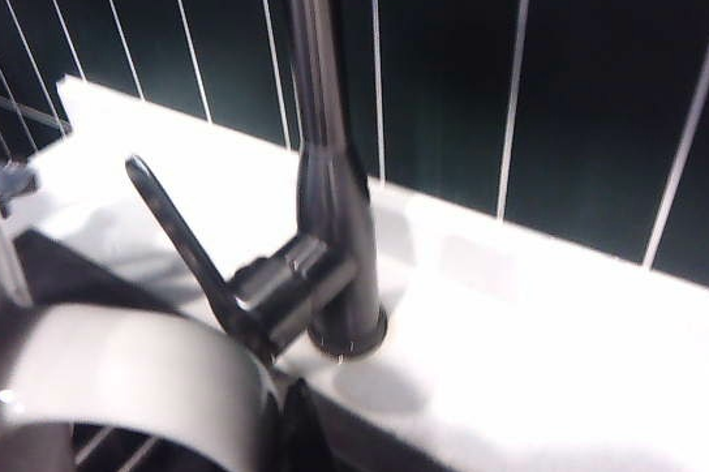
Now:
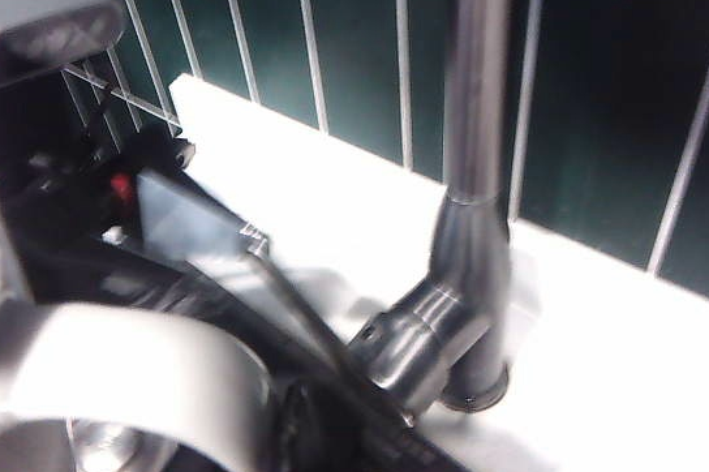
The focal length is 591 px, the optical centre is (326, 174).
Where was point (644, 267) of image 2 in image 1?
[494, 215]
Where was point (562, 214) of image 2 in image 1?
[422, 175]
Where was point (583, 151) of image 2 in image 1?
[429, 110]
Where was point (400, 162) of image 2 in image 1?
[283, 143]
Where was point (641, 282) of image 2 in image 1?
[493, 228]
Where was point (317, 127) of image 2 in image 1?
[204, 117]
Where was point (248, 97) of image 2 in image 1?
[136, 94]
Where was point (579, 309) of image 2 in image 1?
[444, 259]
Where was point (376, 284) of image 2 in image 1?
hidden
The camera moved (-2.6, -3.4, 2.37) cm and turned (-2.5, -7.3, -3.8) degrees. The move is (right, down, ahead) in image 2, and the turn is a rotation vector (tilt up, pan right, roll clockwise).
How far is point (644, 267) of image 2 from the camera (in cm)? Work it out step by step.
In image 1: (494, 215)
Lens distortion: small
Without the rotation = (494, 215) rotated by (2.5, 7.3, 3.8) degrees = (576, 205)
Disparity in x = 576 − 644 = -68 px
Pixels from centre = 576 − 326 = 250 px
Depth = (focal length × move right − pixels from centre × move ahead) / disparity = (591 × (-2.6) − 250 × 2.37) / (-68) = (-1536.6 − 592.5) / (-68) = -2129.1 / (-68) = 31.3 cm
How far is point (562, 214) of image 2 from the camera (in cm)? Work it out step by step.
In image 1: (422, 175)
Lens distortion: small
Without the rotation = (422, 175) rotated by (2.5, 7.3, 3.8) degrees = (502, 158)
Disparity in x = 502 − 562 = -60 px
Pixels from centre = 502 − 326 = 176 px
Depth = (focal length × move right − pixels from centre × move ahead) / disparity = (591 × (-2.6) − 176 × 2.37) / (-60) = (-1536.6 − 417.12) / (-60) = -1953.72 / (-60) = 32.6 cm
